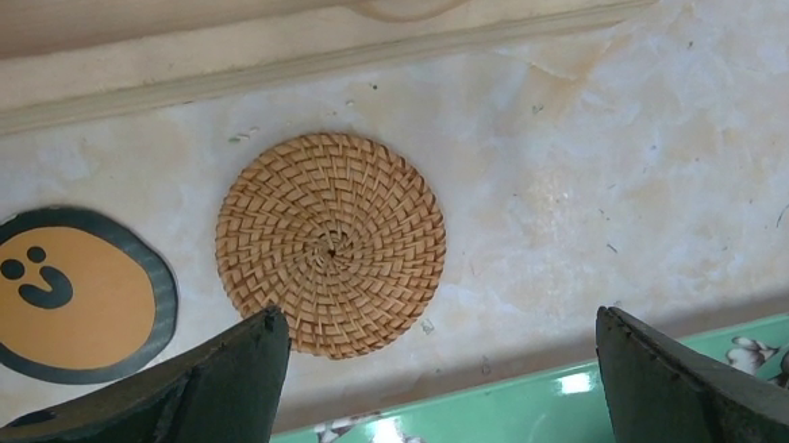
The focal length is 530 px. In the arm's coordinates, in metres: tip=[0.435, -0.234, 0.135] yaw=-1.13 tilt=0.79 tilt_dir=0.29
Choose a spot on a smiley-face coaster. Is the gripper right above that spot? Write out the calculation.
Smiley-face coaster: pixel (76, 291)
Spot straight below the gripper: (413, 273)
Gap right in the image ≈ -0.155 m
Gap up in the image ≈ -0.004 m
Image right, in the arm's axes = (cos(yaw), sin(yaw)) = (cos(-1.13), sin(-1.13)) = (0.427, -0.904)
Image up, in the arm's axes = (-sin(yaw), cos(yaw)) = (0.904, 0.427)
Move = gap right × image right + gap up × image up = -0.155 × (0.427, -0.904) + (-0.004) × (0.904, 0.427) = (-0.070, 0.138) m
Target = tip + move = (0.435, -0.234) + (-0.070, 0.138) = (0.365, -0.096) m
Distance to move = √((-0.070)² + 0.138²) = 0.155 m
Lined up (within 0.02 m)? 0.155 ≥ 0.02, so no
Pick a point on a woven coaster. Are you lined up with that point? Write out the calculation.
Woven coaster: pixel (333, 242)
Spot straight below the gripper: (413, 273)
Gap right in the image ≈ -0.038 m
Gap up in the image ≈ 0.016 m
Image right, in the arm's axes = (cos(yaw), sin(yaw)) = (cos(-1.13), sin(-1.13)) = (0.427, -0.904)
Image up, in the arm's axes = (-sin(yaw), cos(yaw)) = (0.904, 0.427)
Move = gap right × image right + gap up × image up = -0.038 × (0.427, -0.904) + 0.016 × (0.904, 0.427) = (-0.002, 0.041) m
Target = tip + move = (0.435, -0.234) + (-0.002, 0.041) = (0.433, -0.193) m
Distance to move = √((-0.002)² + 0.041²) = 0.041 m
Lined up (within 0.02 m)? 0.041 ≥ 0.02, so no
